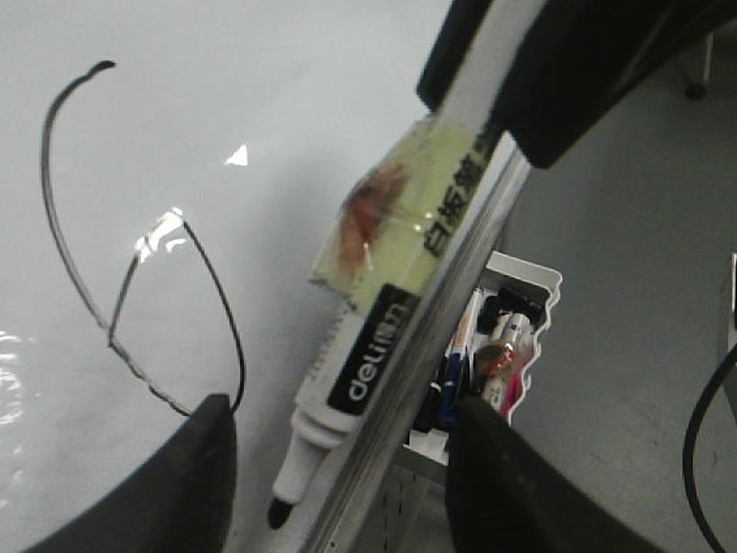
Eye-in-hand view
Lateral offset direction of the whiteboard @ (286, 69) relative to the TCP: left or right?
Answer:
Left.
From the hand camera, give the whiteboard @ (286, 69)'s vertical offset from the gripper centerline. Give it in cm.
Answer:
Up 5.0 centimeters.
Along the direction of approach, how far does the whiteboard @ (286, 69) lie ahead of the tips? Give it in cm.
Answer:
19.3 centimeters.
